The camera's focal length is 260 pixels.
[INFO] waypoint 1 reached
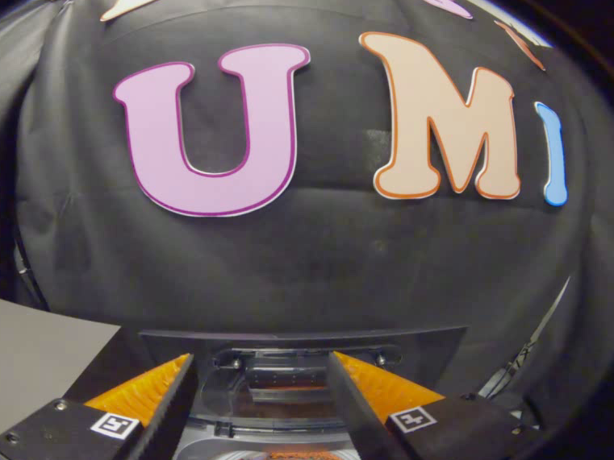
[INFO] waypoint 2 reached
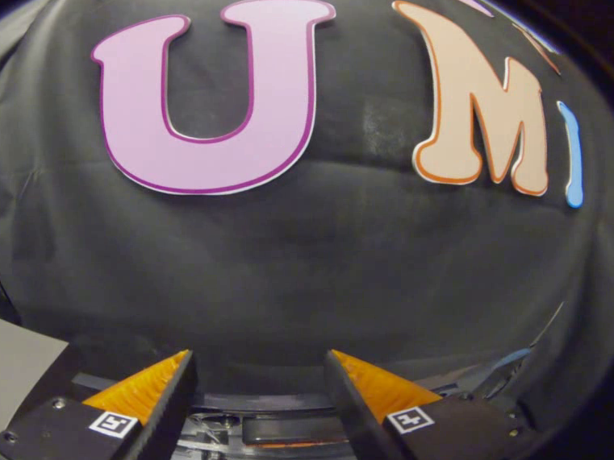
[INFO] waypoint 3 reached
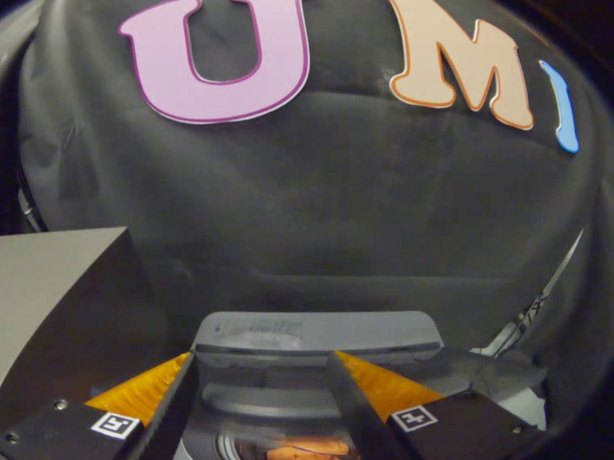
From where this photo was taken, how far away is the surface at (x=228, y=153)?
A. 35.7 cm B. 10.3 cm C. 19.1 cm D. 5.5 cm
A
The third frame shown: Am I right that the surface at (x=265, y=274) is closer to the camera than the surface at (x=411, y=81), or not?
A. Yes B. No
B
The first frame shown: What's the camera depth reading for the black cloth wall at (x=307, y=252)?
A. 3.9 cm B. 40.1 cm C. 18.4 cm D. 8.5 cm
B
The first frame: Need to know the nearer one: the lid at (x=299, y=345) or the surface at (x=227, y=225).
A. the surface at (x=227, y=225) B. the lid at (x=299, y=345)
B
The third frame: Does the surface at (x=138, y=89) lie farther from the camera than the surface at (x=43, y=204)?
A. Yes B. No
B
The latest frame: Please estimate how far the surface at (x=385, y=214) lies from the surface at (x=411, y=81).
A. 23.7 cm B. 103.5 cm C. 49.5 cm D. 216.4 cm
A
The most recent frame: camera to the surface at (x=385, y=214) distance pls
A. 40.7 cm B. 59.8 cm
A
